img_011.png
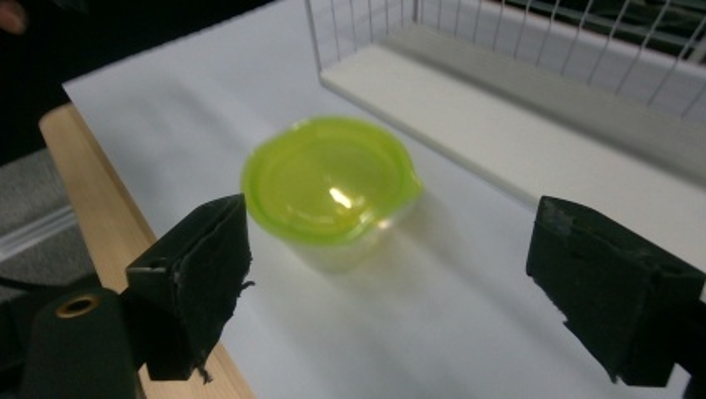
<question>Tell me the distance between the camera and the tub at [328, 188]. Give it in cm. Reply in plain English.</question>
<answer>I'd estimate 23.1 cm.</answer>
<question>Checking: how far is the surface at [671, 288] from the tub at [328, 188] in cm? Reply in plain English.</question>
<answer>Around 18.5 cm.</answer>
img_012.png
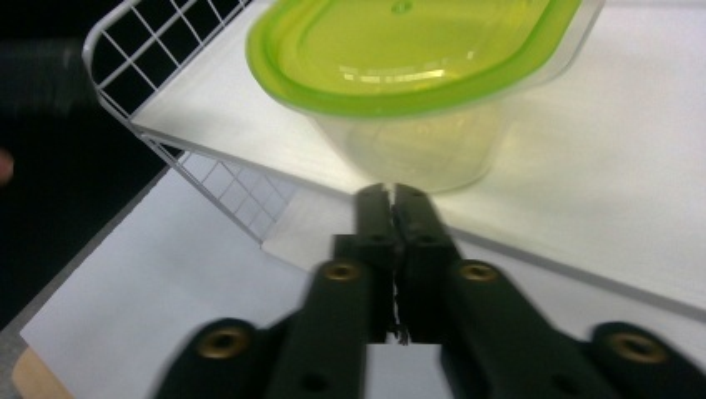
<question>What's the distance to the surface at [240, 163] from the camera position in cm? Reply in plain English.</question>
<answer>Close to 19.4 cm.</answer>
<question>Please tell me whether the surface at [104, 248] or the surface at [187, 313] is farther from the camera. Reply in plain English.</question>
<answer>The surface at [104, 248] is more distant.</answer>
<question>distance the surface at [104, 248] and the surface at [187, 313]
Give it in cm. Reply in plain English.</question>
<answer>Just about 18.3 cm.</answer>
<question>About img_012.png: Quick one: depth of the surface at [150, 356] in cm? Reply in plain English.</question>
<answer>Somewhere near 36.3 cm.</answer>
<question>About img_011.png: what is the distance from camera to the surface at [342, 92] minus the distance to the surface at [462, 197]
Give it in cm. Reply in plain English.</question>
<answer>9.1 cm more distance.</answer>
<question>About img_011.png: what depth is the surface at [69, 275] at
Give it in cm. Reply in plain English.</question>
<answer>Its depth is about 102.8 cm.</answer>
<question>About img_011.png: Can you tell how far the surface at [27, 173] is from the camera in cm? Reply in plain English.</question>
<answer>It's roughly 130.9 cm from the lens.</answer>
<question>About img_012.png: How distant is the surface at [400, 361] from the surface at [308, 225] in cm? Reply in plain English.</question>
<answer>I'd say 16.1 cm.</answer>
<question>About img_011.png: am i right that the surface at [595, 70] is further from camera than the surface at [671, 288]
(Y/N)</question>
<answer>Y</answer>
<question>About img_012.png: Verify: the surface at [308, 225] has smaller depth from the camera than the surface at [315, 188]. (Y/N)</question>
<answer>N</answer>
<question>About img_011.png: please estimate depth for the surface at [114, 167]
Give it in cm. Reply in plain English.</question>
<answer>About 33.6 cm.</answer>
